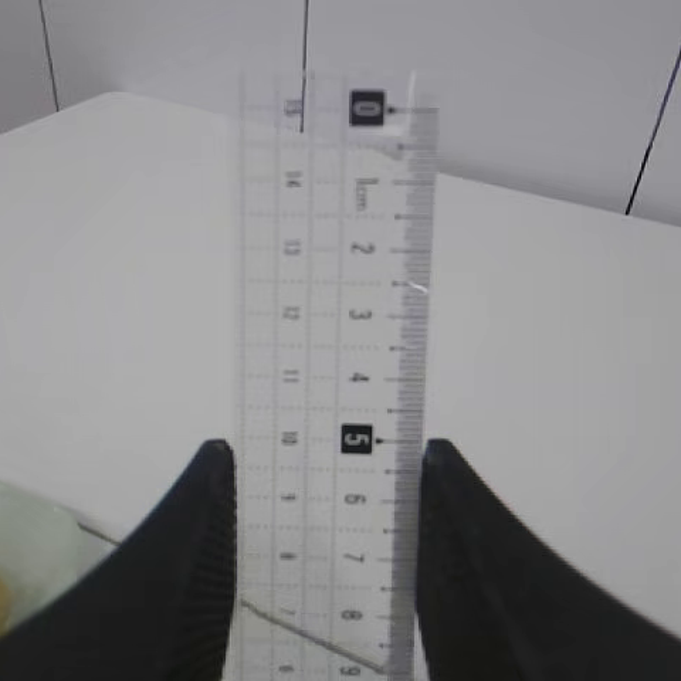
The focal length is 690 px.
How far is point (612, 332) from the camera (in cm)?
57.2
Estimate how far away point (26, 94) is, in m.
1.065
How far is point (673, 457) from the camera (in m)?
0.460
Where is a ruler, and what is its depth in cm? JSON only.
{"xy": [336, 155], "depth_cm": 10.6}
